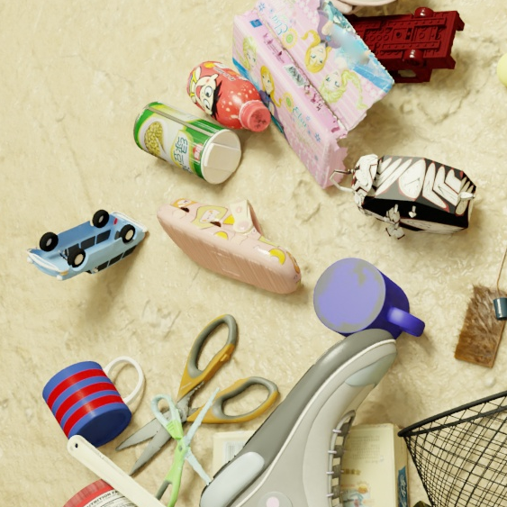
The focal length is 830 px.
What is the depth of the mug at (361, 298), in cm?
87.1
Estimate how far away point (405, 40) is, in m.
0.913
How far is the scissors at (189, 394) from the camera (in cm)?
96.3
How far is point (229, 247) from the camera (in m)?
0.914
